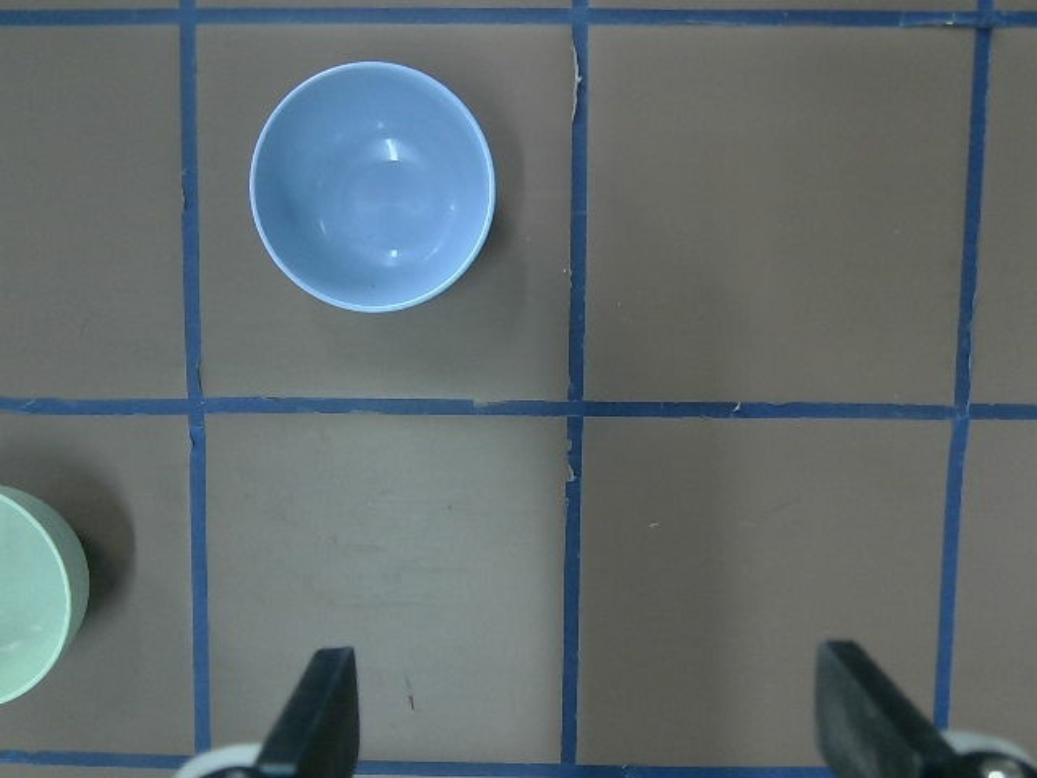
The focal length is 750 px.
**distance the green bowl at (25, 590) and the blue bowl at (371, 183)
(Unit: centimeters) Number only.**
34.1

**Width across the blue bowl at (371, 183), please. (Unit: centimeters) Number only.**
13.4

